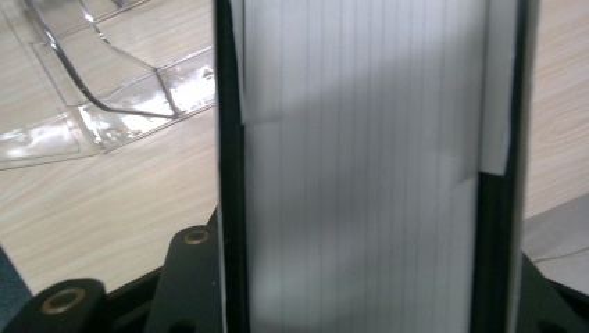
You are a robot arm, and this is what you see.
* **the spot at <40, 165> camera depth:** 26.0 centimeters
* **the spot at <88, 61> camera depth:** 25.3 centimeters
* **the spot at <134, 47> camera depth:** 25.5 centimeters
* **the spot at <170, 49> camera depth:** 25.7 centimeters
